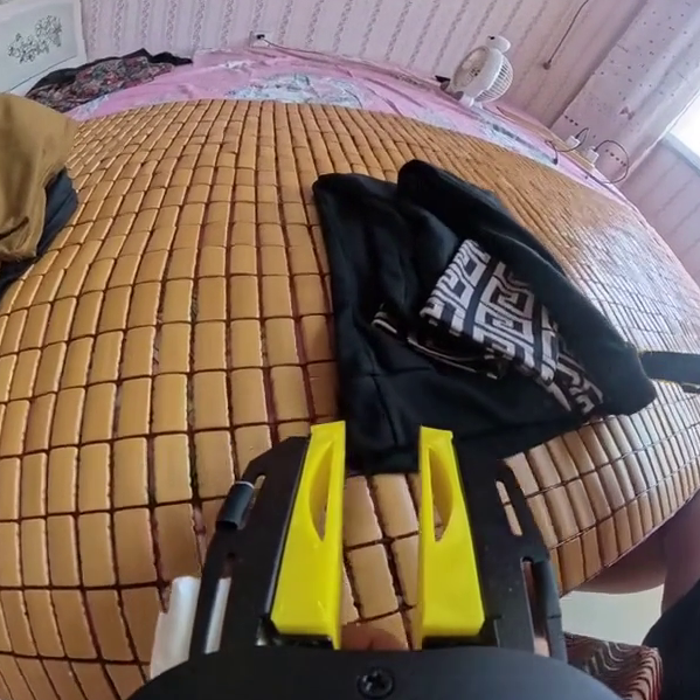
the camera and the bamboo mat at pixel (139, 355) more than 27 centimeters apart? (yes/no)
no
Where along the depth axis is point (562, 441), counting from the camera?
24.3 centimeters
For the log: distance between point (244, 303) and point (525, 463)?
25.6 centimeters
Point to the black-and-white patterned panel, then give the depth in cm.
(507, 314), 27.9 centimeters
